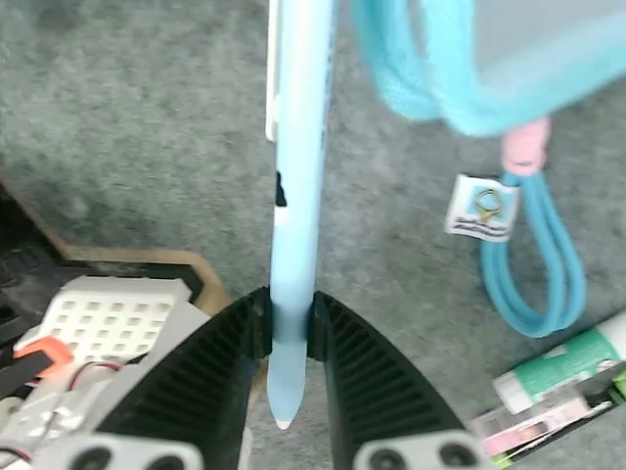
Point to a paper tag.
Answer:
(481,208)

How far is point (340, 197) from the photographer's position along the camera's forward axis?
200 millimetres

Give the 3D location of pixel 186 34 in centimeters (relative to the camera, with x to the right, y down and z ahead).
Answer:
(-5.3, -7.8, 17.2)

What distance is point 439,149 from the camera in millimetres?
192

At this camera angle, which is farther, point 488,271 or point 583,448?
point 583,448

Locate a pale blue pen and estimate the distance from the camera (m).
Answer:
(298, 146), 0.107 m

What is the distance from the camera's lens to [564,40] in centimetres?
17.5

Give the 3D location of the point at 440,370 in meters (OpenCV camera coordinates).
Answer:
(0.065, 0.074, 0.241)

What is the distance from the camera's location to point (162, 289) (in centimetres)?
20.1

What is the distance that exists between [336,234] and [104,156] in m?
0.108

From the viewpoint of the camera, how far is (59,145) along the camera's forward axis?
189 mm

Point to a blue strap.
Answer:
(547, 263)

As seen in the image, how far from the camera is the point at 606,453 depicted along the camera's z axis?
270 millimetres

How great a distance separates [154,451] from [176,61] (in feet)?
0.496

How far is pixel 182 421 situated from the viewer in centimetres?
8.4

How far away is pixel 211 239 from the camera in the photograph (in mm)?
208

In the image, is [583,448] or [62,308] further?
[583,448]

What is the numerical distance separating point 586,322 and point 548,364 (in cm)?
3.0

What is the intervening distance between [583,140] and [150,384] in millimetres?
194

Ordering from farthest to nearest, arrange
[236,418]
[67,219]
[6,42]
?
[67,219], [6,42], [236,418]
